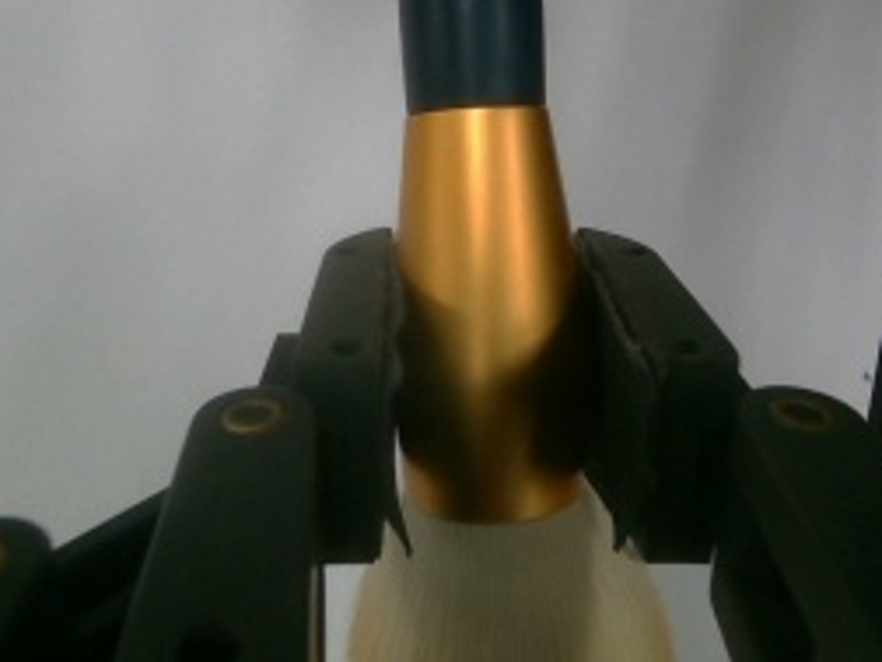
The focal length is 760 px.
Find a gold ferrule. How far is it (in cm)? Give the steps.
Position in the image: (491, 422)
Edge pixels: (489, 106), (497, 519)
Size in the image = √((497 − 489)² + (519 − 106)²) = 413 px
Physical size ≈ 4.4 cm
Depth = focal length × physical size / size in the image = 760 × 4.4 / 413 = 8.1 cm
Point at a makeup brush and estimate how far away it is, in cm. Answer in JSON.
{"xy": [512, 590], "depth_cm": 8.0}
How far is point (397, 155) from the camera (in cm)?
21.1
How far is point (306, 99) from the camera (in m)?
0.212
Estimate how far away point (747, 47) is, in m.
0.235
